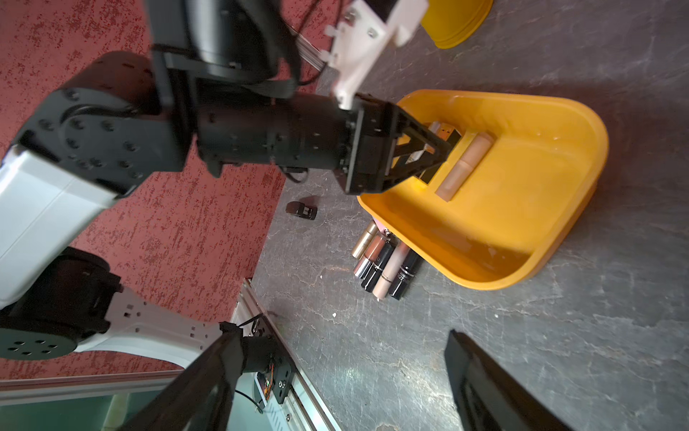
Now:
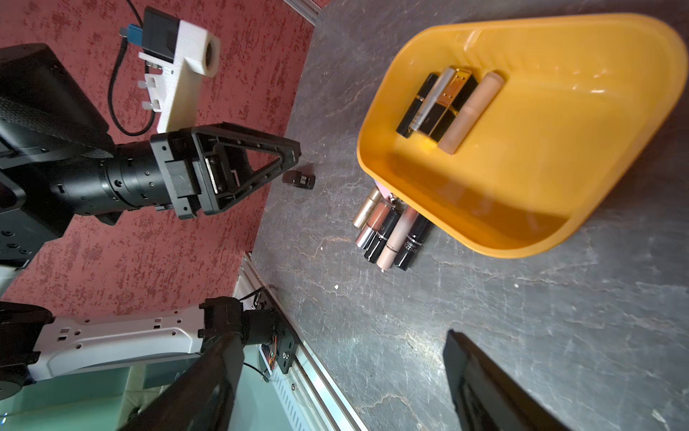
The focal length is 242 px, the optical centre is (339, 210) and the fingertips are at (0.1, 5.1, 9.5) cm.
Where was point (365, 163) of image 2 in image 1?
[363, 199]
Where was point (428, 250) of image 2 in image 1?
[419, 281]
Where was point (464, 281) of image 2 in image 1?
[451, 311]
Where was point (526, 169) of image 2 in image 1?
[503, 213]
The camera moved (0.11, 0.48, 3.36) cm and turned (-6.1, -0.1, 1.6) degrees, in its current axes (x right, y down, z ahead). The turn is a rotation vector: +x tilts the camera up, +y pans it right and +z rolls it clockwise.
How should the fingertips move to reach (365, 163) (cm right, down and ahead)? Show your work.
Match in image 1: (363, 199)
Lens distortion: small, but non-square pixels can throw off triangulation
Depth ≈ 31.5 cm
Right of the camera ≈ 3.4 cm
Down from the camera ≈ -5.8 cm
Offset = (right, down, depth) − fingertips = (3.4, -5.8, 31.5) − (0.1, 5.1, 9.5) = (3.3, -10.9, 22.0) cm
Between the fingers? no
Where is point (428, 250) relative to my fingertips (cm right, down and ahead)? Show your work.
Match in image 1: (419, 281)
Lens distortion: small
Corrected for the turn = (419, 281) rotated by (6.1, 0.1, -1.6) degrees = (419, 252)
Shift in x = 419 − 428 = -9 px, too small to triangulate
Depth ≈ 29.2 cm
Right of the camera ≈ 10.7 cm
Down from the camera ≈ 4.5 cm
Offset = (right, down, depth) − fingertips = (10.7, 4.5, 29.2) − (0.1, 5.1, 9.5) = (10.6, -0.6, 19.7) cm
Between the fingers? no
